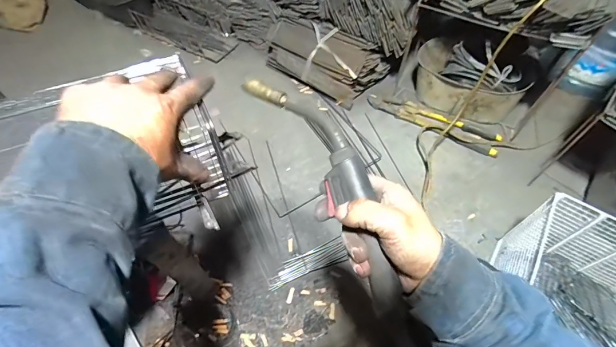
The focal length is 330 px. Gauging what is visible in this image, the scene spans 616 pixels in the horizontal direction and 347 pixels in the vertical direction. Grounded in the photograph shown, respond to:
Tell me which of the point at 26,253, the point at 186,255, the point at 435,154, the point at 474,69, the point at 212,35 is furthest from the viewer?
the point at 212,35

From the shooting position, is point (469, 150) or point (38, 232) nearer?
point (38, 232)

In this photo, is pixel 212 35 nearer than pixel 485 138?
No

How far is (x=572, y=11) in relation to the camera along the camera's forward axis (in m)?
0.655

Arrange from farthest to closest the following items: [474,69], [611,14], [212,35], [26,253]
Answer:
[212,35], [474,69], [611,14], [26,253]

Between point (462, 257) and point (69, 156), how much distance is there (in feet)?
0.970

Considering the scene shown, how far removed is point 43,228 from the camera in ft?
0.550

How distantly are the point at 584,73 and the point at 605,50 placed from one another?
0.086 m

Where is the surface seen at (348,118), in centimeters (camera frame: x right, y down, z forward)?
(13.2, -18.1, 109.3)

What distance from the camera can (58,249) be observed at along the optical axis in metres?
0.169

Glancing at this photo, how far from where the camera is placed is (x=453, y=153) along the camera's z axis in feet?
3.282

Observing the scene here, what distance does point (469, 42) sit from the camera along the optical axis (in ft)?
3.353

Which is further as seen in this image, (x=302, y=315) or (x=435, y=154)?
(x=435, y=154)

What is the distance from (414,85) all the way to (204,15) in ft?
2.734

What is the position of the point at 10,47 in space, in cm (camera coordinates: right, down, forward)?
(-128.9, -54.3, 144.6)

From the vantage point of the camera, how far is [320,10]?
1032 mm

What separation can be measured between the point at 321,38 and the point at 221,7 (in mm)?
447

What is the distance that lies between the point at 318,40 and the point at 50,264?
39.63 inches

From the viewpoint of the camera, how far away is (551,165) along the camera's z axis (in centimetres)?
93.8

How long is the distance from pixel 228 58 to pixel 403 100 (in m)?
0.677

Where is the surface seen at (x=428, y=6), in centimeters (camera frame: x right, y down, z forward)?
(30.3, -42.1, 84.1)

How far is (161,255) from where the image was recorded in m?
0.540

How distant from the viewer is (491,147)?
0.979 m
